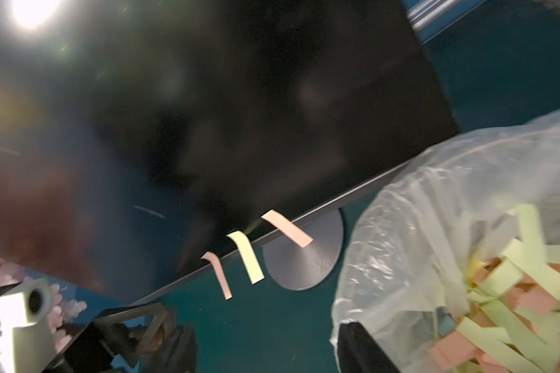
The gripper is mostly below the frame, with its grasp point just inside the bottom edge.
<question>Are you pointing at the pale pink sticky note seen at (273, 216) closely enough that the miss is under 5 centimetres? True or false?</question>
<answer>false</answer>
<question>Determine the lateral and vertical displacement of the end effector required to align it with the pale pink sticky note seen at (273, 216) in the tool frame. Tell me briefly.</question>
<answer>Move the gripper 1.4 centimetres right and 9.8 centimetres down.</answer>
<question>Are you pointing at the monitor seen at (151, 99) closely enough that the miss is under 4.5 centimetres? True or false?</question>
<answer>false</answer>
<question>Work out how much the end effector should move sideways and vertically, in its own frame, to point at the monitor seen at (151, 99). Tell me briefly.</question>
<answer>It's 9.6 centimetres left and 4.6 centimetres up.</answer>
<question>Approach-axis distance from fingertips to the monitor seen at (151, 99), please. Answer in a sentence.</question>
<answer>The axial distance from the jaws to the monitor seen at (151, 99) is 17.8 centimetres.</answer>
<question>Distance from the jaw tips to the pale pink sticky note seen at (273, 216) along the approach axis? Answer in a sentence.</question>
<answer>The approach-axis offset between the TCP and the pale pink sticky note seen at (273, 216) is 23.5 centimetres.</answer>
